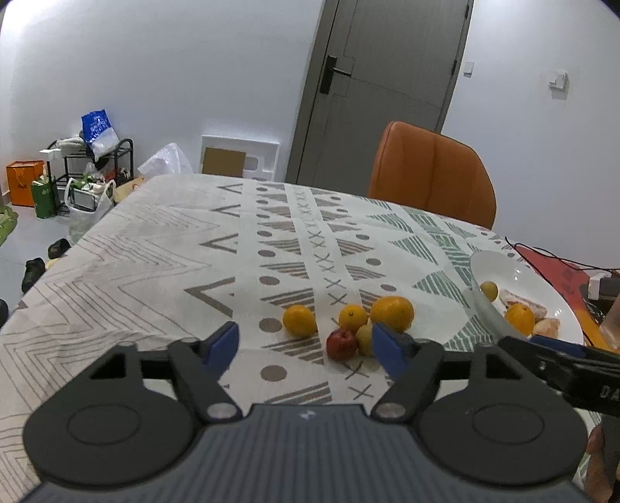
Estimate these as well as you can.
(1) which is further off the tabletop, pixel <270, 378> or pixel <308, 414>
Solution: Pixel <308, 414>.
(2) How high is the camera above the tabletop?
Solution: ~174 mm.
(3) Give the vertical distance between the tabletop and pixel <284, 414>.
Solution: ~112 mm.
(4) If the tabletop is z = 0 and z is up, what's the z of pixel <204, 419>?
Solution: ~108 mm.
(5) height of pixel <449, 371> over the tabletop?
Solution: ~108 mm.
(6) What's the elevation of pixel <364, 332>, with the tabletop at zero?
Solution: ~17 mm.
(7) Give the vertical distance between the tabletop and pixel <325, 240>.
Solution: ~0 mm.
